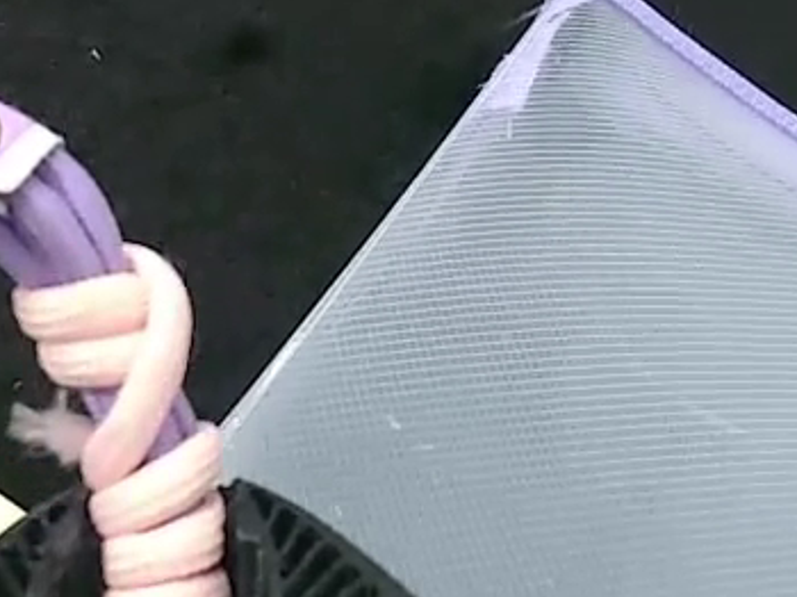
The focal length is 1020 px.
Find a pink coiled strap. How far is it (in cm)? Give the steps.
Pixel: (112, 329)
Endpoints: (85, 483), (220, 450)
Size in the image = √((220 - 85)² + (483 - 450)²) = 139 px
Physical size ≈ 1.6 cm
Depth = focal length · physical size / size in the image = 1020 · 1.6 / 139 = 11.7 cm
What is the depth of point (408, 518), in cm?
24.1
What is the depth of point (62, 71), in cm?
25.3
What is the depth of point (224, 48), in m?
0.262
